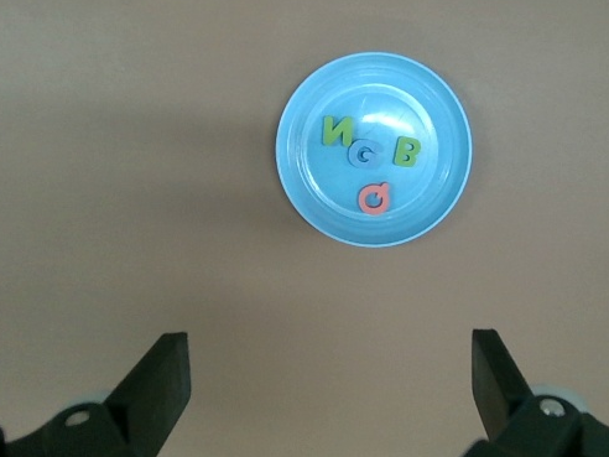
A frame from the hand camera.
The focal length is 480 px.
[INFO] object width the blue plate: 197 mm.
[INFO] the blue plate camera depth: 502 mm.
